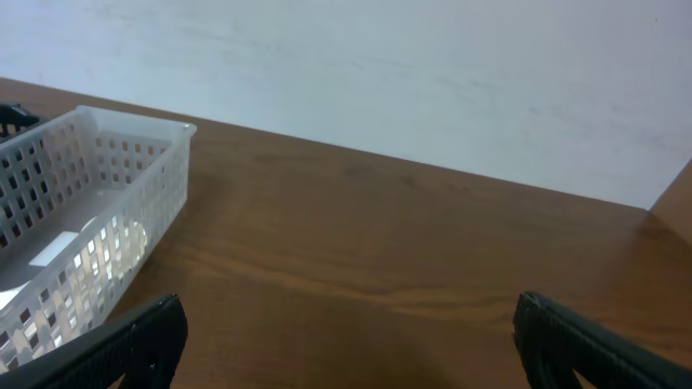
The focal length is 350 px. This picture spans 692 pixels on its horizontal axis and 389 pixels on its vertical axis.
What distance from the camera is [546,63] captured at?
52.1cm

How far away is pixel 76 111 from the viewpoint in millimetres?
347

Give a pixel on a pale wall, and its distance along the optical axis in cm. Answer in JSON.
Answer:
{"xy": [434, 75], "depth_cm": 54.1}

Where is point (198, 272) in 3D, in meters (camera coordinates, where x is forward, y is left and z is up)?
(0.320, 0.132, -0.073)

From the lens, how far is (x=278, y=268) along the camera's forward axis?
13.53 inches

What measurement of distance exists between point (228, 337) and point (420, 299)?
179 millimetres

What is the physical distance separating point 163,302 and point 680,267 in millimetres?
651

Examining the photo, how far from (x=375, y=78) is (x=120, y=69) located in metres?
0.425

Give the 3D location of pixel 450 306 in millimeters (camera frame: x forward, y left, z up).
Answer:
(343, -105, -111)

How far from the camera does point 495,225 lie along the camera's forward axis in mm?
491

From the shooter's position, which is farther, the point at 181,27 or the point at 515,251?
the point at 181,27

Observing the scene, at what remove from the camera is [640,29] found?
19.35 inches

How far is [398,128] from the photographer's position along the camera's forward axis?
590 millimetres

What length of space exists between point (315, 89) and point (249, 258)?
0.324 metres

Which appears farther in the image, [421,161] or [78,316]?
[421,161]

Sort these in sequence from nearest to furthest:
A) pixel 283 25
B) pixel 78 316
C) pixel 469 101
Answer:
1. pixel 78 316
2. pixel 283 25
3. pixel 469 101

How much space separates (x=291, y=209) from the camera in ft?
1.426

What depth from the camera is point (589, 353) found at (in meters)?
0.067
